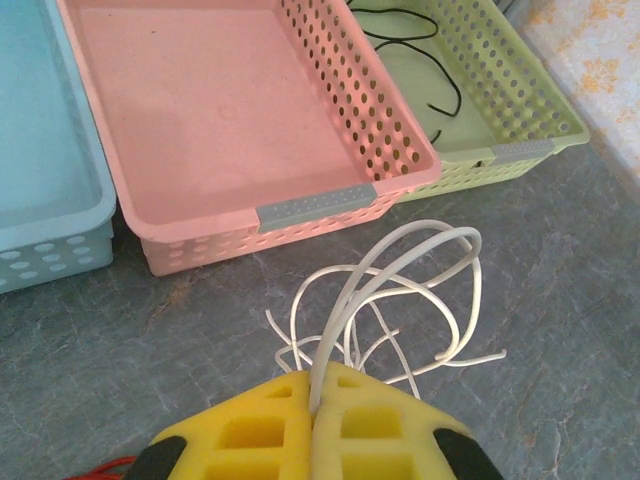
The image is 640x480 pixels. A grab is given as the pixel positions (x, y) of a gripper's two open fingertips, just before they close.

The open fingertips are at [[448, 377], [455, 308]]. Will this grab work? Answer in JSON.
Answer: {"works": true}

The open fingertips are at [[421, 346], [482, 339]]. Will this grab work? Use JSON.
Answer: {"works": false, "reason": "finger_hits_object"}

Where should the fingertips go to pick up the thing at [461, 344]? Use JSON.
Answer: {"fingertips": [[416, 349], [425, 283]]}

